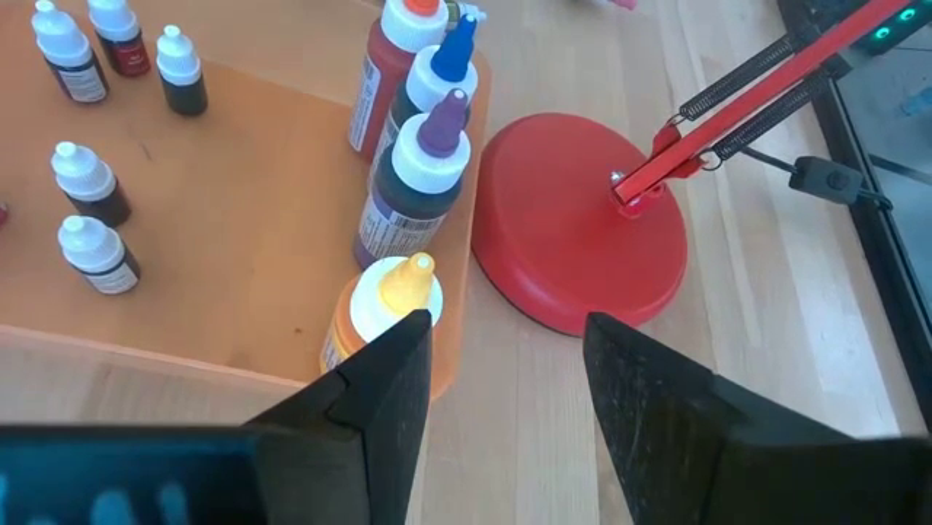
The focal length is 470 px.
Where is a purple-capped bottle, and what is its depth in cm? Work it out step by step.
Position in the image: (415, 187)
Endpoints: (377, 167), (457, 193)
Apparent size = sqrt((457 - 377)^2 + (193 - 167)^2) = 84 px
Physical size: about 3.2 cm
Depth = focal length * physical size / apparent size = 470 * 3.2 / 84 = 17.9 cm
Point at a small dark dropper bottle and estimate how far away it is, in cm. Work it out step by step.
Position in the image: (179, 63)
Endpoints: (160, 75), (199, 65)
Apparent size = sqrt((199 - 160)^2 + (75 - 65)^2) = 40 px
Physical size: about 1.8 cm
Depth = focal length * physical size / apparent size = 470 * 1.8 / 40 = 21.1 cm
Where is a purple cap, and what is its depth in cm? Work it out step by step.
Position in the image: (439, 133)
Endpoints: (429, 155), (461, 91)
Apparent size = sqrt((461 - 429)^2 + (155 - 91)^2) = 72 px
Physical size: about 2.4 cm
Depth = focal length * physical size / apparent size = 470 * 2.4 / 72 = 15.7 cm
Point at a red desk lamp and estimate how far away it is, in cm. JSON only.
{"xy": [577, 226], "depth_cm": 27.5}
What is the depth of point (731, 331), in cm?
32.2
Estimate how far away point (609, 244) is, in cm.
27.8
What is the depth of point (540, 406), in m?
0.25
